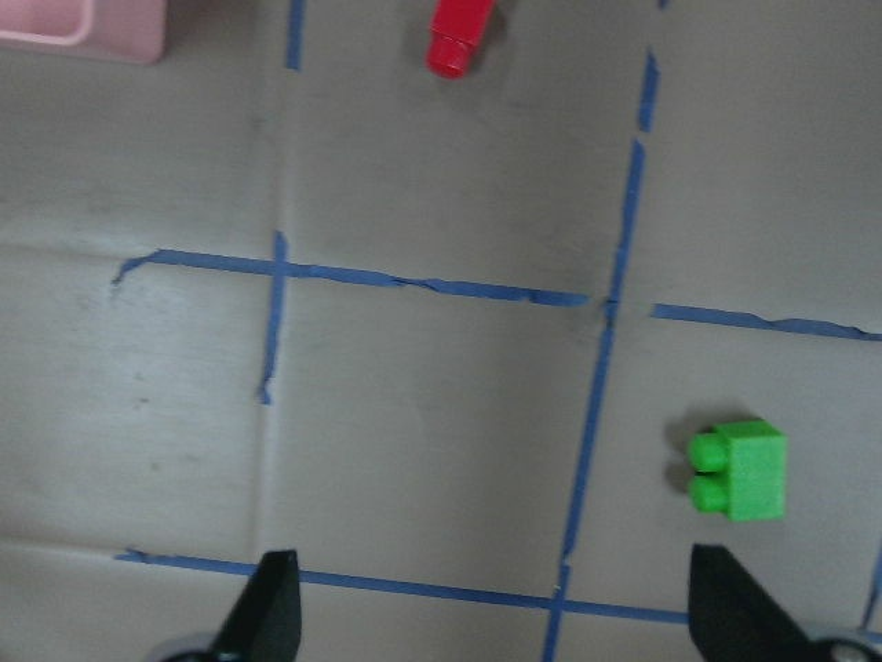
how wide is the block at (x=739, y=461), more than 100 mm? Write 1 for yes and 0 for no.
0

